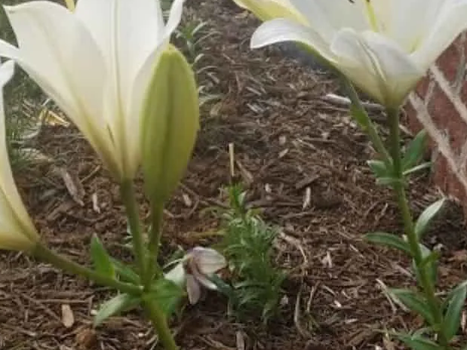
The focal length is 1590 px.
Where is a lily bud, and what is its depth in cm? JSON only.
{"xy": [168, 125], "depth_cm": 95.9}
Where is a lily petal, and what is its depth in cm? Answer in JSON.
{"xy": [123, 46], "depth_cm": 98.3}
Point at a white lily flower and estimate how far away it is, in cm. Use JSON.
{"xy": [386, 8], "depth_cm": 110.6}
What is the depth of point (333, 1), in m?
1.069
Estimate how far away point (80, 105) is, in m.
0.975
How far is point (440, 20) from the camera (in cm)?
105.5
